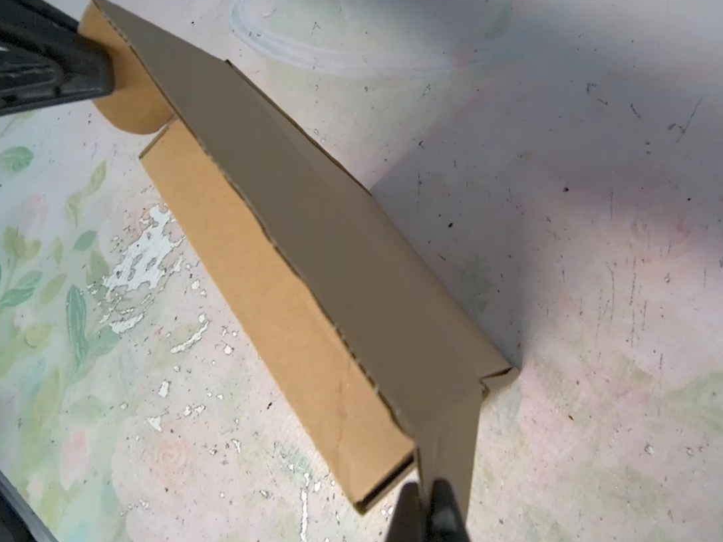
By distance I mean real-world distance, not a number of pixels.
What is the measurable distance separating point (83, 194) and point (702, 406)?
19.83 inches

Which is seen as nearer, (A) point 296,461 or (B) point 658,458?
(B) point 658,458

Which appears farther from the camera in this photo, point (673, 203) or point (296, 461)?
point (296, 461)

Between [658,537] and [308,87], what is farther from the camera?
[308,87]

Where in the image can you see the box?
[296, 314]

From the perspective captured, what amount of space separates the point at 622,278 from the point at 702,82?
0.12m

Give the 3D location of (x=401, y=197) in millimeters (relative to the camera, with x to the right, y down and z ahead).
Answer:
(30, -48, 310)

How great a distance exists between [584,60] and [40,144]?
502 millimetres

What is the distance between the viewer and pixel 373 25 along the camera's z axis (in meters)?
0.34

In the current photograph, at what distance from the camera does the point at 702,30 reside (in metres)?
0.24

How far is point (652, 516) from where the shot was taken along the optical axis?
0.752ft

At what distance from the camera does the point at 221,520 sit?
1.120ft

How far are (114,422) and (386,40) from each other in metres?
0.35

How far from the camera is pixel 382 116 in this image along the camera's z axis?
323 millimetres

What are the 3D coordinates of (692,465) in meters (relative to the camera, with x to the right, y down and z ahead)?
(0.176, 0.096, 0.224)

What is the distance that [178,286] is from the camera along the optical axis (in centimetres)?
38.2

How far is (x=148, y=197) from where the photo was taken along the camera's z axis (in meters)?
0.41

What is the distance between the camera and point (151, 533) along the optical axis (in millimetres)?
366
